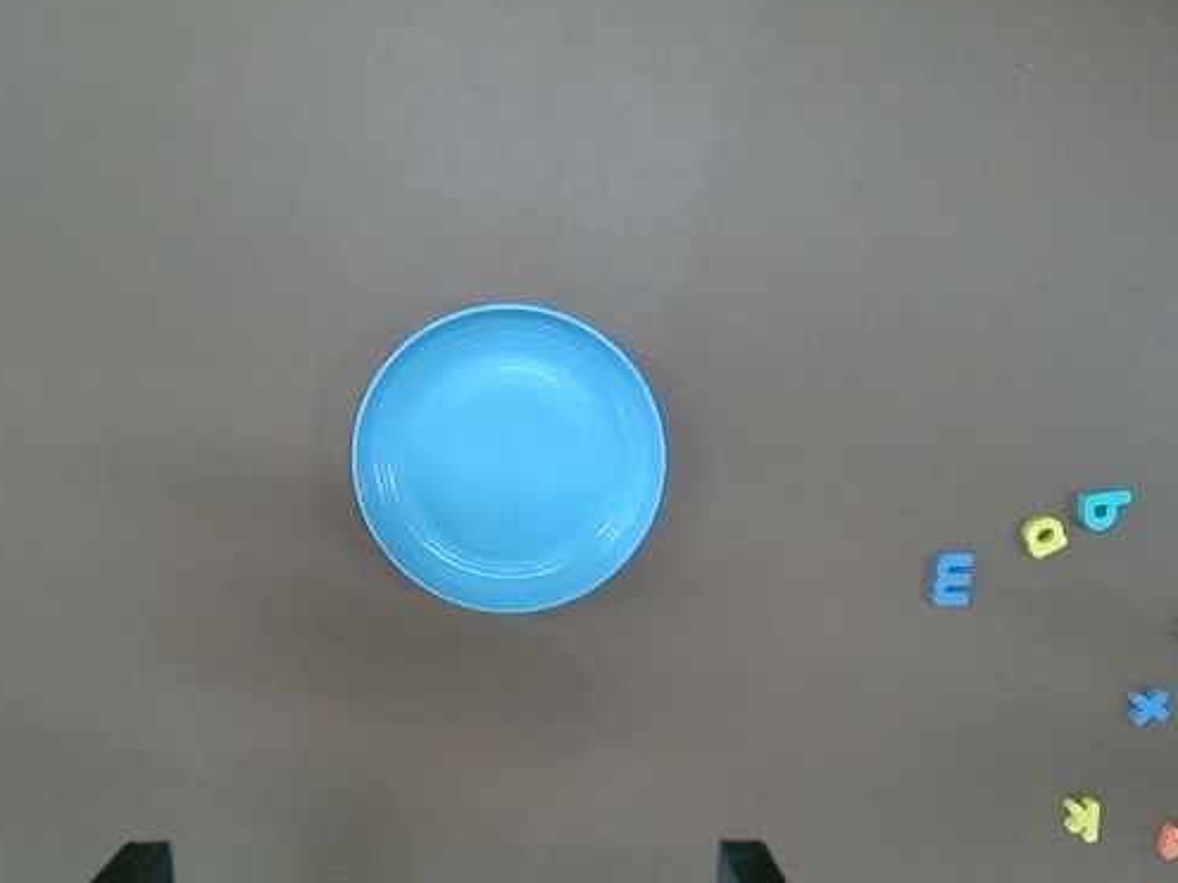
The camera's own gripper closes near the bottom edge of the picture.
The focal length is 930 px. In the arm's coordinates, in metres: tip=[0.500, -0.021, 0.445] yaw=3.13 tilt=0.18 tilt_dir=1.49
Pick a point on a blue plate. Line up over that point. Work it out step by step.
Blue plate: pixel (508, 441)
Going straight down, the gripper lands at: (499, 426)
Error right in the image ≈ 0.005 m
Error up in the image ≈ -0.010 m
Image right, in the arm's axes = (cos(yaw), sin(yaw)) = (cos(3.13), sin(3.13)) = (-1.000, 0.012)
Image up, in the arm's axes = (-sin(yaw), cos(yaw)) = (-0.012, -1.000)
Move = error right * image right + error up * image up = 0.005 * (-1.000, 0.012) + (-0.010) * (-0.012, -1.000) = (-0.005, 0.010) m
Goal = tip + move = (0.500, -0.021) + (-0.005, 0.010) = (0.495, -0.011) m
Length of the move = sqrt((-0.005)^2 + 0.010^2) = 0.011 m
Lined up to begin with (within 0.02 m)? 0.011 < 0.02, so yes
